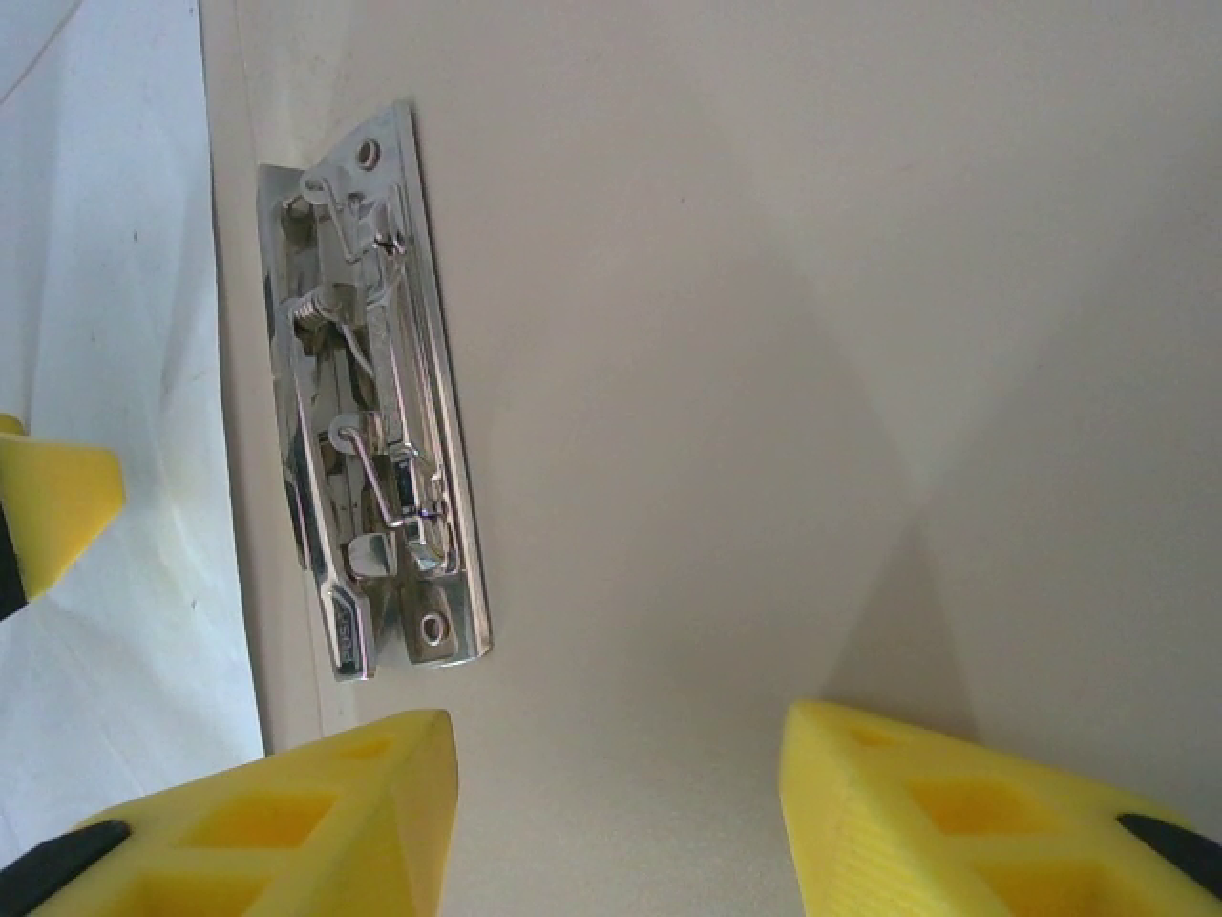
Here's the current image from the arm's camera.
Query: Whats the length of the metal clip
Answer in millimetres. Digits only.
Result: 92
